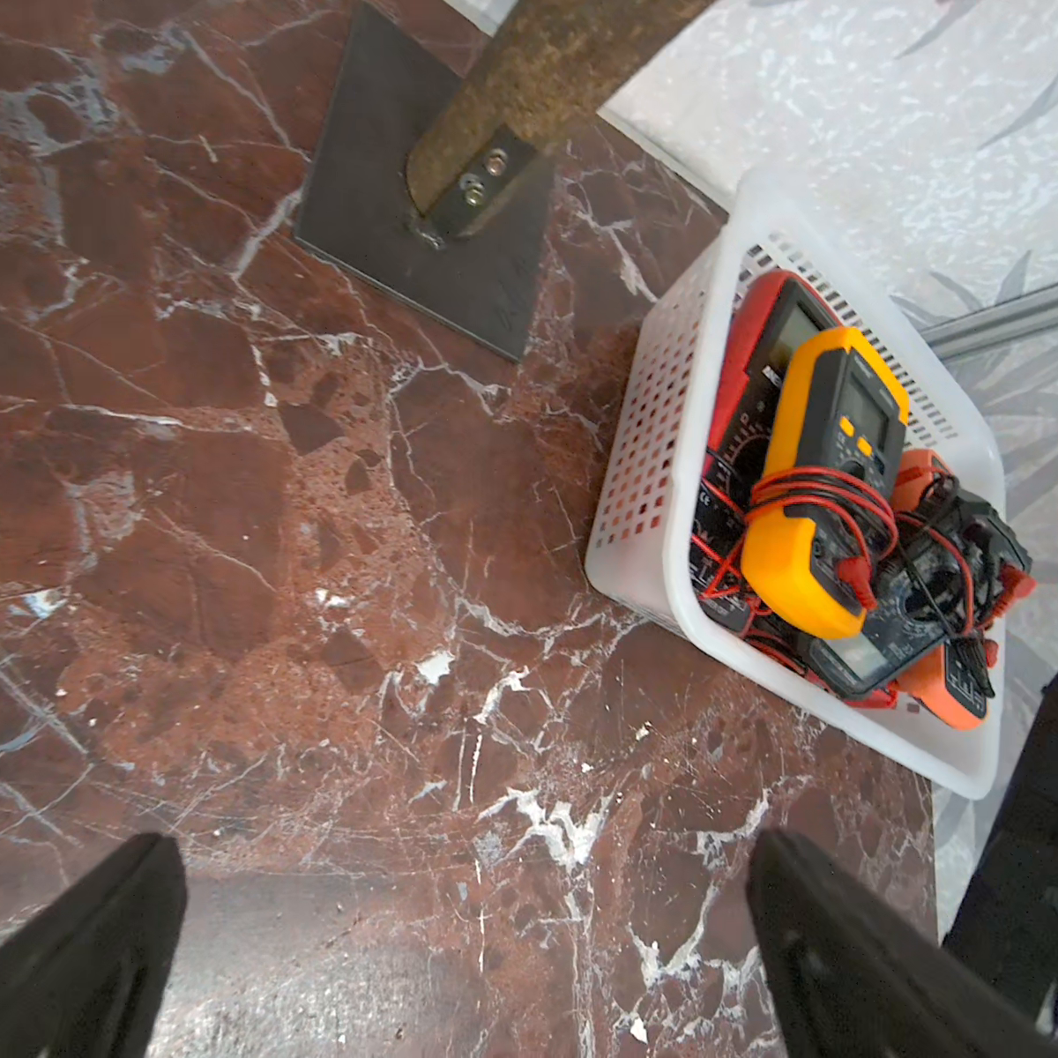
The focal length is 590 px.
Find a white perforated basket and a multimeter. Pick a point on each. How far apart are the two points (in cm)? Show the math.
White perforated basket: at (771, 236), depth ≈ 36.2 cm
Multimeter: at (841, 416), depth ≈ 28.7 cm
Gap across the image ≈ 11.6 cm
Depth gap = 36.2 - 28.7 = 7.5 cm
Total distance = √(gap across the image² + depth gap²) = √(11.6² + 7.5²) = 13.8 cm
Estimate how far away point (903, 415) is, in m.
0.322
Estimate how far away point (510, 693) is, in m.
0.332
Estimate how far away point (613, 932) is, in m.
0.352
